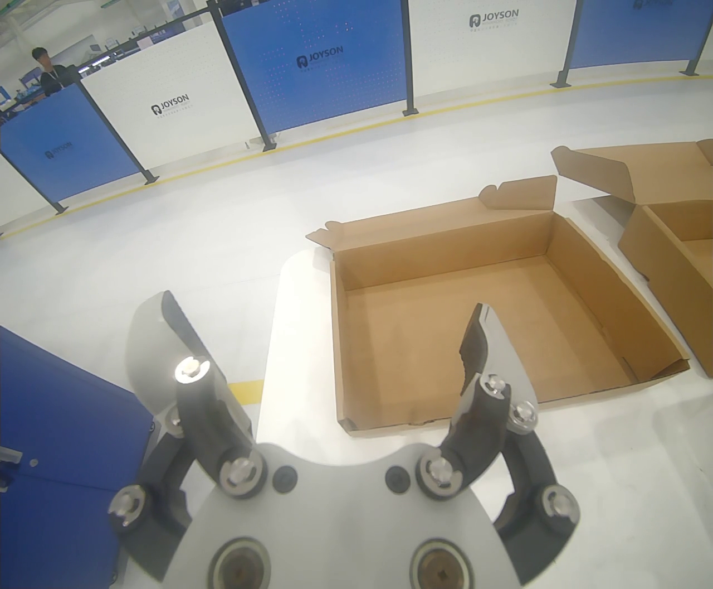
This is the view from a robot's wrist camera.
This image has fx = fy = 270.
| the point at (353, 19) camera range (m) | 2.09 |
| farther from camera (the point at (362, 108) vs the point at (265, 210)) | point at (362, 108) |
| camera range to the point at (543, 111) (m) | 2.24 |
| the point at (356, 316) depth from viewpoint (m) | 0.39 |
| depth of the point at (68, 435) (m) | 0.77 |
